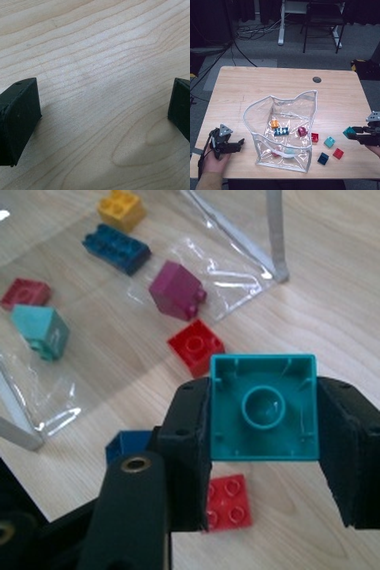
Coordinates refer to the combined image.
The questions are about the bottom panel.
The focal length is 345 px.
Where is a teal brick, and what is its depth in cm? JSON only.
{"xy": [263, 407], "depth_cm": 10.9}
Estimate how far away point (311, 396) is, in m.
0.102
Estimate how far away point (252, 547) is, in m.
0.216
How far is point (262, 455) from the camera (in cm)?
10.4
